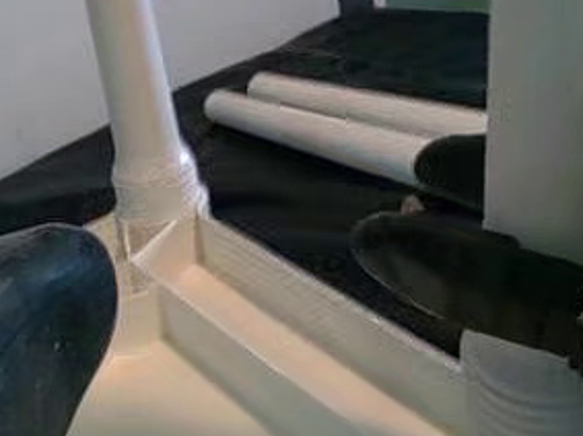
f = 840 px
| 3D distance between the surface at column 200, row 299 and the surface at column 320, row 410 | 11 cm |
| the surface at column 310, row 46 distance from lens | 77 cm |
| excess range of the surface at column 200, row 299 relative to the surface at column 320, row 410 | 10 cm |
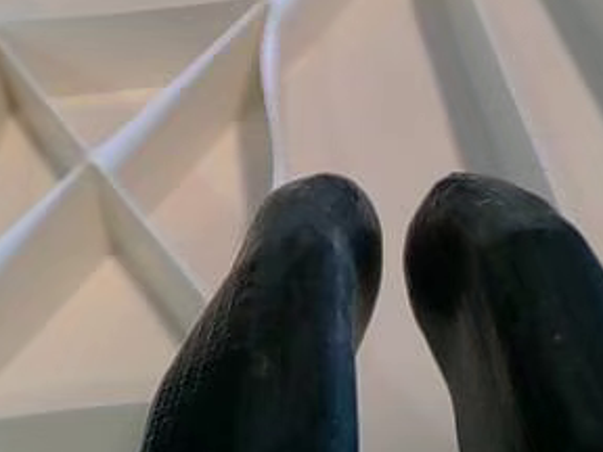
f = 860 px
| 3D distance between the surface at column 193, row 84 and the surface at column 493, row 283 | 19 cm |
| the surface at column 193, row 84 distance from lens | 25 cm |
| excess range of the surface at column 482, row 132 relative to the surface at column 493, row 283 | 17 cm |
